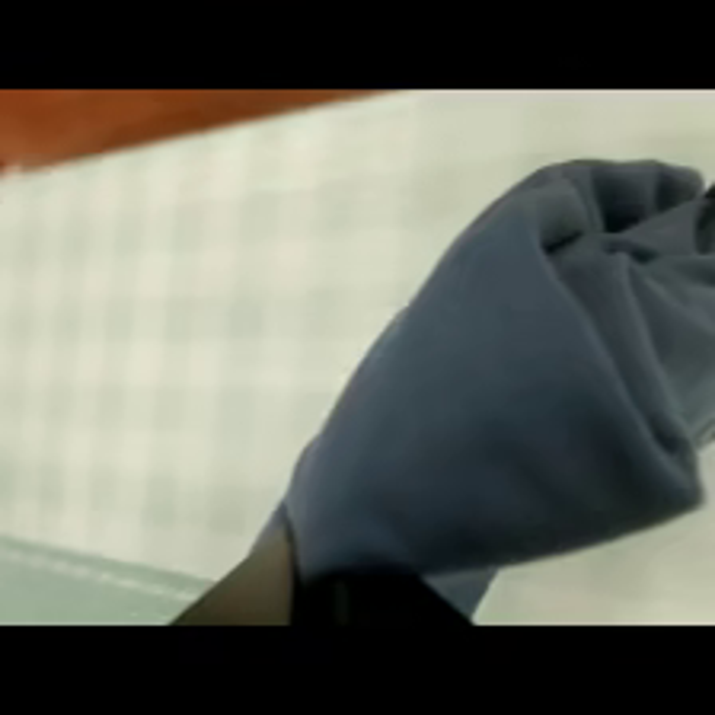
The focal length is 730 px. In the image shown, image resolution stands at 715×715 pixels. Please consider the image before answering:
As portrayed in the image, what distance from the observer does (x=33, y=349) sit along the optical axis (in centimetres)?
78.2

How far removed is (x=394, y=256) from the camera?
53.3 cm

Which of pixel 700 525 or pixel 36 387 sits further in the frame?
pixel 36 387

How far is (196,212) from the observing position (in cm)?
65.4

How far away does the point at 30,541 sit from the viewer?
766 millimetres

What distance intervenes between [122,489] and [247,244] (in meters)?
0.260

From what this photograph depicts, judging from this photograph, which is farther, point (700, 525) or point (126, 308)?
point (126, 308)

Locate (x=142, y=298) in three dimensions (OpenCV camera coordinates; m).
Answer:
(-0.159, -0.093, 0.690)

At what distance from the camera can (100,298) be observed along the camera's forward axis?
2.379ft

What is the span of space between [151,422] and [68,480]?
0.429 feet

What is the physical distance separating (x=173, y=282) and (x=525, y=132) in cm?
33.1

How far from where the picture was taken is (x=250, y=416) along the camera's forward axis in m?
0.604

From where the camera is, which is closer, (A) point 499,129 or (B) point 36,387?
(A) point 499,129

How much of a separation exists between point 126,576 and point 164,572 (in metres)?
0.051

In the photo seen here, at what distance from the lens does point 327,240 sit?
0.569m

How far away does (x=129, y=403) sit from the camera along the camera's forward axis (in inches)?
27.22

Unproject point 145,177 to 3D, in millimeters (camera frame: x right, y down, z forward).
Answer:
(-158, -210, 699)

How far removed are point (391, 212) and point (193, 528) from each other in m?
0.312

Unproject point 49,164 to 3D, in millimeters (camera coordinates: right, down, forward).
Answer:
(-280, -250, 786)

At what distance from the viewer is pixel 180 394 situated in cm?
65.3

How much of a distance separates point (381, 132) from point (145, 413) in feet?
1.066
